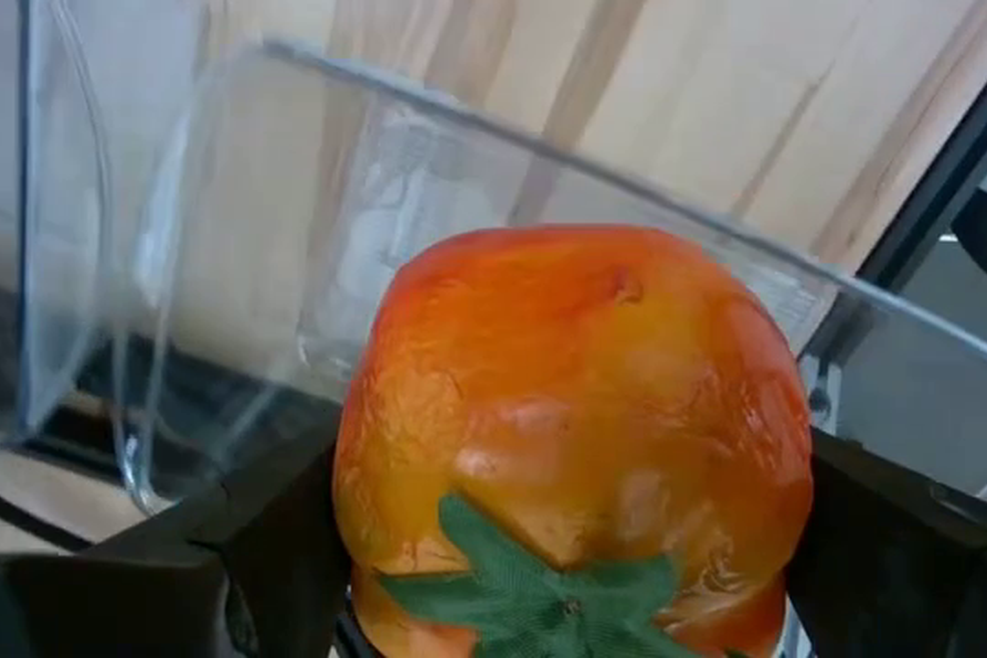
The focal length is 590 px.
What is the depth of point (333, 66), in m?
0.221
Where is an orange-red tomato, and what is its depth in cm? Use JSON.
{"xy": [576, 392], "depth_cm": 6.8}
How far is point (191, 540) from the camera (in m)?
0.061
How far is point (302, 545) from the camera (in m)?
0.074
